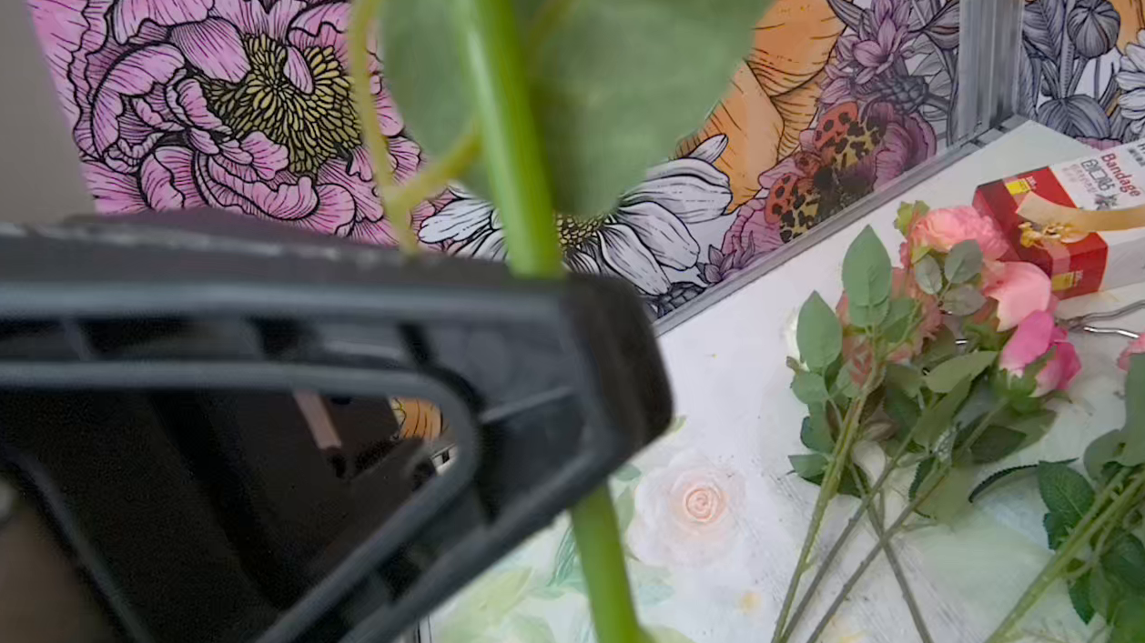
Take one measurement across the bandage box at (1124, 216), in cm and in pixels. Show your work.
Real size ~ 10.5 cm
Endpoints: (1108, 148), (1140, 281)
Size in pixels = sqrt((1140 - 1108)**2 + (281 - 148)**2) = 137 px
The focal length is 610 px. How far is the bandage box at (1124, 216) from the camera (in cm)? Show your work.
Depth = focal length * real size / size in pixels = 610 * 10.5 / 137 = 46.8 cm
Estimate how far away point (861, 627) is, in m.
0.378
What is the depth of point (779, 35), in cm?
53.4
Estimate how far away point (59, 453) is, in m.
0.067
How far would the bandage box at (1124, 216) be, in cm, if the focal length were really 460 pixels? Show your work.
Depth = focal length * real size / size in pixels = 460 * 10.5 / 137 = 35.3 cm
